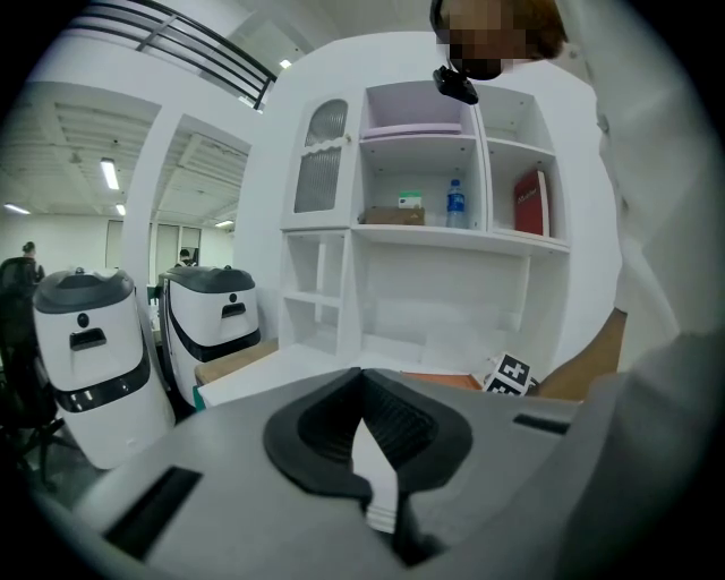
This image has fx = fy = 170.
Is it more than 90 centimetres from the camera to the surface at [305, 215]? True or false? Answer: False.
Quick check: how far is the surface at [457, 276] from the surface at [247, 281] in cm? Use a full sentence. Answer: As the crow flies, the surface at [457, 276] to the surface at [247, 281] is 118.2 centimetres.
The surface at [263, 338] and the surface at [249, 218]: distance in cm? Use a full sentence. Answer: The estimated distance from the surface at [249, 218] to the surface at [263, 338] is 104.3 centimetres.
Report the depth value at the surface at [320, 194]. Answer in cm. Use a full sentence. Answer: From where the picture was taken, the surface at [320, 194] is about 55.8 centimetres away.
